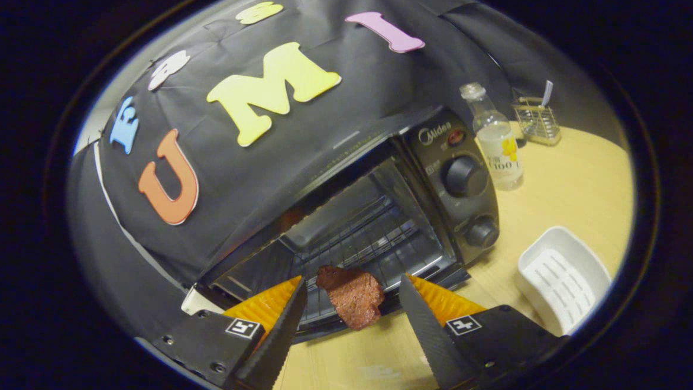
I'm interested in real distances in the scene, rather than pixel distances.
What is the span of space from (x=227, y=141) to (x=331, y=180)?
0.509 m

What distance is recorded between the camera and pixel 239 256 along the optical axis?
0.502ft

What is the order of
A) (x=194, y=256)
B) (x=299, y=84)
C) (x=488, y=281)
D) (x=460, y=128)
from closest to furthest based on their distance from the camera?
(x=460, y=128)
(x=488, y=281)
(x=299, y=84)
(x=194, y=256)

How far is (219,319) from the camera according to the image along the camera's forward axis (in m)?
0.058

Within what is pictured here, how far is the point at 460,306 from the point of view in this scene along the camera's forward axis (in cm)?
7.8

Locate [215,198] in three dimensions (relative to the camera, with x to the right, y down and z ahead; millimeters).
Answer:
(-412, 5, 496)

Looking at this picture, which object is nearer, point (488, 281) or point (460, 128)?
point (460, 128)

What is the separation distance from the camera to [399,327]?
6.58 inches

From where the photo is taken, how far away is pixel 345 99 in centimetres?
47.2

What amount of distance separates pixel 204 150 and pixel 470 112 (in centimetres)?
87.9

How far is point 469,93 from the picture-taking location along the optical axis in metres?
0.193

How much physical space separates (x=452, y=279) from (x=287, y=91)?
0.608 metres

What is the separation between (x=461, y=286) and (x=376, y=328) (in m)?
0.125

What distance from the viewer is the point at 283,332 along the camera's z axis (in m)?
0.073

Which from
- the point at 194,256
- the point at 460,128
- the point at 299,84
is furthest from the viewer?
the point at 194,256

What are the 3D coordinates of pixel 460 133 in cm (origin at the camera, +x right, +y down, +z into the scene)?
(9.0, -5.7, 12.5)

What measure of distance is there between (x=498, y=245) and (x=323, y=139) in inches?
18.83

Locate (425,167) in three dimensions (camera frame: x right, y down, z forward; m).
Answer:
(0.057, -0.023, 0.129)

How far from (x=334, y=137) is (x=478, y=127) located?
36.5 centimetres

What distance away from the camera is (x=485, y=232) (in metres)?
0.151

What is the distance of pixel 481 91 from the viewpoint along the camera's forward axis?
0.178 metres

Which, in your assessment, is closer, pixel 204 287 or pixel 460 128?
pixel 460 128

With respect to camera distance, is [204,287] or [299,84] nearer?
[204,287]
